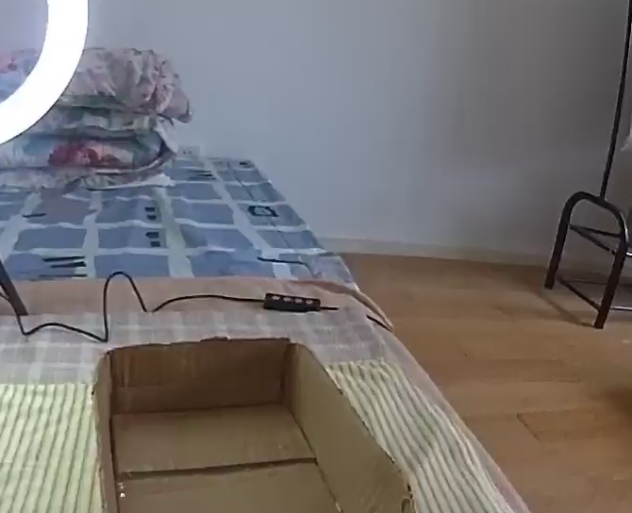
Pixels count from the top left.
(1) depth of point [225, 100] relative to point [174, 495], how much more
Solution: 137.4 cm
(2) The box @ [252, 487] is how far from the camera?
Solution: 38.9 cm
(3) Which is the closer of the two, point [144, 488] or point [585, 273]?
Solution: point [144, 488]
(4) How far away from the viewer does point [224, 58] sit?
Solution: 169.3 cm
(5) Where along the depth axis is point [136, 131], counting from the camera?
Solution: 123.9 cm
